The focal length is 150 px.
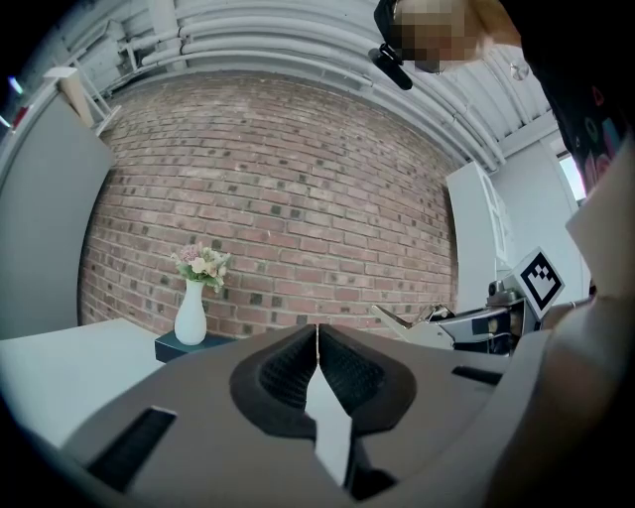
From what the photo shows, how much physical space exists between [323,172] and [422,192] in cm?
71.7

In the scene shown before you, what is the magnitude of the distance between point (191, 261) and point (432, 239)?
3.920 feet

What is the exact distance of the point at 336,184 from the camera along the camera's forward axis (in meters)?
0.697

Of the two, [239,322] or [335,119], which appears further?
[335,119]

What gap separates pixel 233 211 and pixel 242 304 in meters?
0.368

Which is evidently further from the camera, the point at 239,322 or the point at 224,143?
the point at 224,143

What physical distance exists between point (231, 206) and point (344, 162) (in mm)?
613

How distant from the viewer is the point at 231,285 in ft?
1.685

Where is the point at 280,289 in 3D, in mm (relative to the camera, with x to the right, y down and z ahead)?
(-146, 140, 558)

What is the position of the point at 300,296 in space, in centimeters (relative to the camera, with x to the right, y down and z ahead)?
(-7.1, 17.0, 57.4)

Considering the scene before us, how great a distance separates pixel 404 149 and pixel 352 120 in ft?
1.470

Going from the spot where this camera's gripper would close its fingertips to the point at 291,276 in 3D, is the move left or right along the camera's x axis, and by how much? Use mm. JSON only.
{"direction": "left", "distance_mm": 114}

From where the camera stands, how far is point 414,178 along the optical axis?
0.883 m

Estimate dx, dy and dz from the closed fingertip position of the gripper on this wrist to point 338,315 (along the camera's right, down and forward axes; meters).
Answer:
(0.079, 0.209, 0.493)

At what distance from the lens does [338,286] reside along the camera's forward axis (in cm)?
62.2

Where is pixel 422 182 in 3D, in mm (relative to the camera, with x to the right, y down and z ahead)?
(755, -517, 904)

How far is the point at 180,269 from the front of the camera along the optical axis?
33.9cm

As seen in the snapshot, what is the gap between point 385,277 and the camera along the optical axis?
69.0 cm

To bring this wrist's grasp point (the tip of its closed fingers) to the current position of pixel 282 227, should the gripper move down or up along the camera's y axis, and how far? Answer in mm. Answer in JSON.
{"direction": "up", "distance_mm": 157}

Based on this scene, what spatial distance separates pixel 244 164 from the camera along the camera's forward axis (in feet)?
1.943

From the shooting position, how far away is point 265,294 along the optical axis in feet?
1.775

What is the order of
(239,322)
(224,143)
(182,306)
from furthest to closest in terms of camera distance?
(224,143) > (239,322) > (182,306)

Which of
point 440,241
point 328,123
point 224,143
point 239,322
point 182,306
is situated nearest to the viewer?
point 182,306

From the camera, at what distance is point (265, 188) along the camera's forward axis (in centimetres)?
60.2

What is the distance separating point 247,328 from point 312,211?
545 mm

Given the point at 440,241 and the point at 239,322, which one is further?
the point at 440,241

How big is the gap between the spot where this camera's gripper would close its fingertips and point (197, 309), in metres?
0.498
